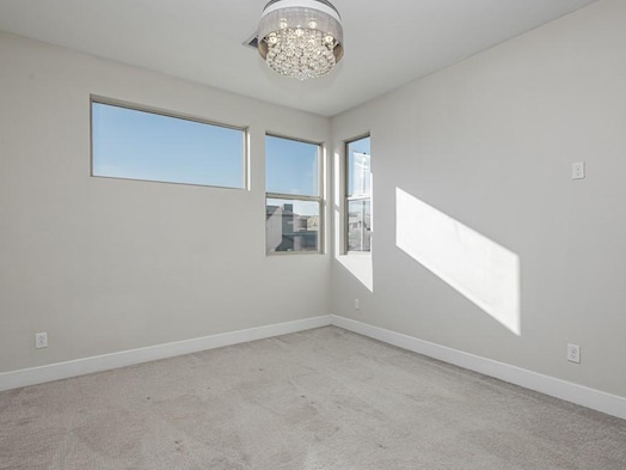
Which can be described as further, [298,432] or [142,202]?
[142,202]

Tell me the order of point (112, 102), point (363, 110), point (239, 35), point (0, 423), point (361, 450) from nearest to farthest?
point (361, 450) → point (0, 423) → point (239, 35) → point (112, 102) → point (363, 110)

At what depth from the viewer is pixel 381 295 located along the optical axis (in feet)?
13.4

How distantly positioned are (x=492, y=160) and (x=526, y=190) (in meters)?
0.38

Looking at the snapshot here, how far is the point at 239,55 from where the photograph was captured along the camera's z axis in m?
3.22

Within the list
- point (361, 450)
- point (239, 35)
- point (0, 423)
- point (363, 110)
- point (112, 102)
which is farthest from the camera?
point (363, 110)

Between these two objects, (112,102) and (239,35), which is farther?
(112,102)

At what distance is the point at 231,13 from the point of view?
104 inches

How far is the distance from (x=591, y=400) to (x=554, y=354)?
0.34 meters

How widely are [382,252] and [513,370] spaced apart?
171 cm

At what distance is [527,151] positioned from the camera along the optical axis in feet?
9.02

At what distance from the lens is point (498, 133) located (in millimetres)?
2942

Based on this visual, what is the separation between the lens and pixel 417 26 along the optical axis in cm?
272

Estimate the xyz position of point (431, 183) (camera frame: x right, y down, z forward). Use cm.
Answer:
(115, -49, 351)

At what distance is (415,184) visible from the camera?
3.68 m

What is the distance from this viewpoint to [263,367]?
3.30 m

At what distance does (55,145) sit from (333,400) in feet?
9.79

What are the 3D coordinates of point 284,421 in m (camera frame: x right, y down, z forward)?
(-0.17, 1.18, 2.33)

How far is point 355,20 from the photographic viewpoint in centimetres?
266

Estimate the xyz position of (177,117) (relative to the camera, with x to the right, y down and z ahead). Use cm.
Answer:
(-137, -119, 382)

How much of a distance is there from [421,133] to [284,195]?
68.9 inches

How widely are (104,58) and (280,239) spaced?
2447 mm

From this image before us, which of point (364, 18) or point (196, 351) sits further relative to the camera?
point (196, 351)
